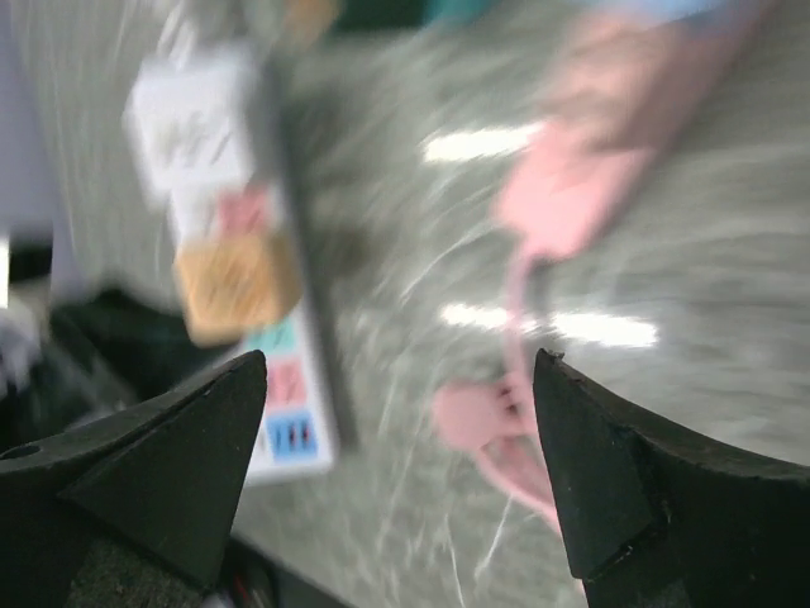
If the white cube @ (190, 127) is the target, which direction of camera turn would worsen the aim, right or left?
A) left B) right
B
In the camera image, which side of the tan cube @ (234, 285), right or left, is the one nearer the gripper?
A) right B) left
A
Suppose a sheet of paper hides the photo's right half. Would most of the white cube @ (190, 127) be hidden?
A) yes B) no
B
